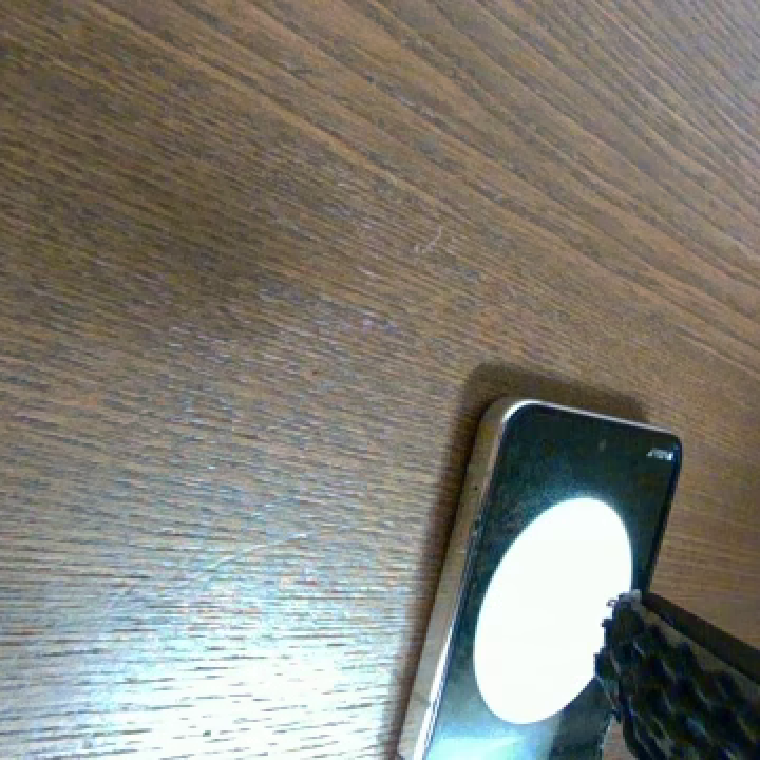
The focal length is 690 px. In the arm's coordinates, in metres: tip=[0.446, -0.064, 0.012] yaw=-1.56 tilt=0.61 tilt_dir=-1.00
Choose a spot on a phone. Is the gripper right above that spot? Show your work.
Phone: at (575, 471)
Where the gripper would land: (209, 551)
Offset right in the picture ≈ 0.088 m
Offset up in the picture ≈ 0.004 m
Picture right, in the arm's axes = (cos(yaw), sin(yaw)) = (cos(-1.56), sin(-1.56)) = (0.011, -1.000)
Picture up, in the arm's axes = (-sin(yaw), cos(yaw)) = (1.000, 0.011)
Move = offset right × picture right + offset up × picture up = 0.088 × (0.011, -1.000) + 0.004 × (1.000, 0.011) = (0.005, -0.088) m
New position = tip + move = (0.446, -0.064) + (0.005, -0.088) = (0.451, -0.152) m
Distance to move = √(0.005² + (-0.088)²) = 0.088 m
Lined up (within 0.02 m)? 0.088 ≥ 0.02, so no
